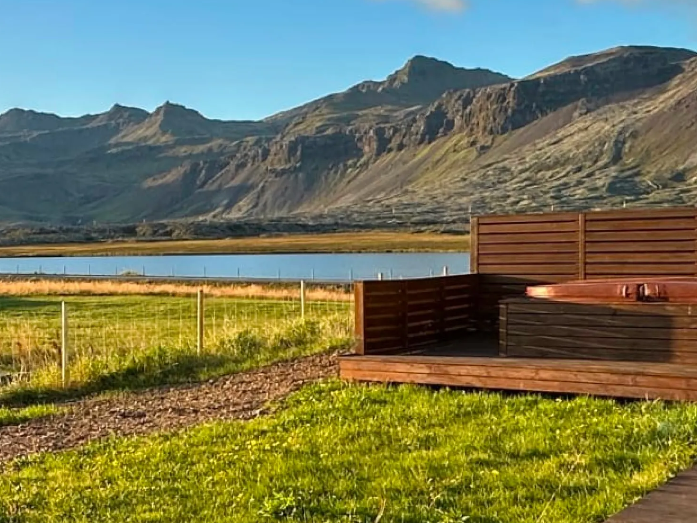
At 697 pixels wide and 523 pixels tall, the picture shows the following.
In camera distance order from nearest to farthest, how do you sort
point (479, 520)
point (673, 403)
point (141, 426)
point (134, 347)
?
point (479, 520) < point (673, 403) < point (141, 426) < point (134, 347)

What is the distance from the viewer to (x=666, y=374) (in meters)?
7.83

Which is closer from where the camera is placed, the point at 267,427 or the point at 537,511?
the point at 537,511

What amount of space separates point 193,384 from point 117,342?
4.35 metres

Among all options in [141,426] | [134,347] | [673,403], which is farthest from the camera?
[134,347]

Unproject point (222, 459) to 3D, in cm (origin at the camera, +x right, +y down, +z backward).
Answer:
(-94, 153, -716)

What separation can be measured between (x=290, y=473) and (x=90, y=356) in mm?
8222

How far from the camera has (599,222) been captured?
10.7m

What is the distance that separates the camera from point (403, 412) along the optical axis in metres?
8.32

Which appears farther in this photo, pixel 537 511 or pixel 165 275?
pixel 165 275

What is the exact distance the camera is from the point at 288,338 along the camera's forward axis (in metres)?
15.0

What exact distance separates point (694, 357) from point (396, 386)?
313 centimetres

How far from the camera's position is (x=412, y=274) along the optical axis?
1874 inches

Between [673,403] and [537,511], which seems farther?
[673,403]

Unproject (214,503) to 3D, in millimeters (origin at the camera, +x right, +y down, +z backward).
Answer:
(-827, 1536, -5893)

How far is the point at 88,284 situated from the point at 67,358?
31.9 metres

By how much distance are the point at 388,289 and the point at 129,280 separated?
4035cm

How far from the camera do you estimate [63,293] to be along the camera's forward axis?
40.1m

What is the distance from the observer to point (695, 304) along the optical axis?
846 cm

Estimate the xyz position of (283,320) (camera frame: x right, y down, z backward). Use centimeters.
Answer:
(-123, 119, -1842)

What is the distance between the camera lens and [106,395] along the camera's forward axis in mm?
12160

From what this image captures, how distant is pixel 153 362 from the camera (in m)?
13.6

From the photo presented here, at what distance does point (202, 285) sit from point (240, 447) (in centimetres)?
3344
